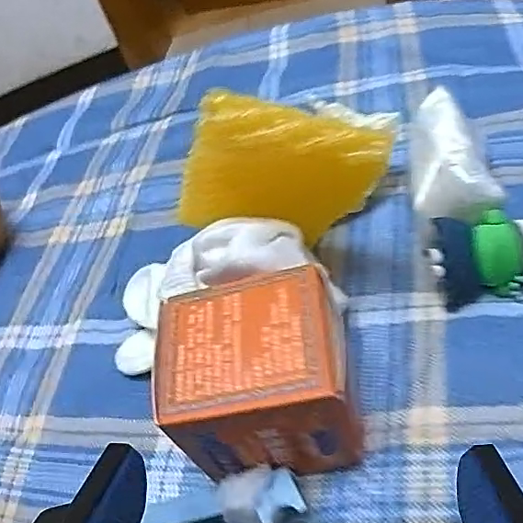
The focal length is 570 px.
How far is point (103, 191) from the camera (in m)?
0.299
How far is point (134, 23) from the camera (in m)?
1.679
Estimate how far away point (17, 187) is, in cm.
33.6
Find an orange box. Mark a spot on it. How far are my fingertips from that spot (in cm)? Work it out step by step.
Where the fingertips would meet: at (311, 461), depth ≈ 12.9 cm
Orange box: at (250, 388), depth ≈ 13.9 cm
Forward = object depth - fingertip depth = 13.9 - 12.9 = 1.0 cm
Right of the fingertips ≈ -1.5 cm
Down from the fingertips ≈ -1.6 cm
Distance = sqrt(forward^2 + right^2 + down^2) = sqrt(1.0^2 + (-1.5)^2 + (-1.6)^2) = 2.4 cm
